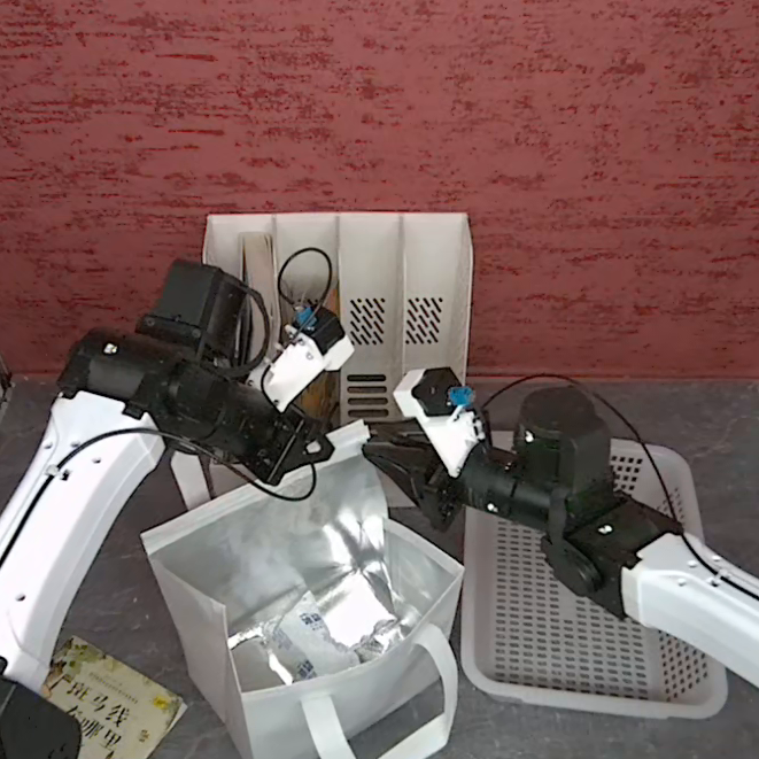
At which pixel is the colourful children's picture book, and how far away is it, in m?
(123, 718), 0.903 m
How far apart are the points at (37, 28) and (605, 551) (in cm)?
78.2
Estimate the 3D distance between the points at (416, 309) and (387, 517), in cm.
47.4
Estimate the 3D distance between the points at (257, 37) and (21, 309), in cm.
52.7
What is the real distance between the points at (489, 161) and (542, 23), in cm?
16.3
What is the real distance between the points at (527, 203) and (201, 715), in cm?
72.4
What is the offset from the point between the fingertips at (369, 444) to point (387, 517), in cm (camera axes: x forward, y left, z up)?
-1.7, -1.7, -6.7
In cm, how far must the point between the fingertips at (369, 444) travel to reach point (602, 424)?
23.7
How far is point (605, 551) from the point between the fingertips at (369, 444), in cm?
25.4
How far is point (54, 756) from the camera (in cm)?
49.7
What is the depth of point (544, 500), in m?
0.676
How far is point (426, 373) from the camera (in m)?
0.677
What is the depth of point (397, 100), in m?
0.932
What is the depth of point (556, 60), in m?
0.897
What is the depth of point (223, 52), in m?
0.891
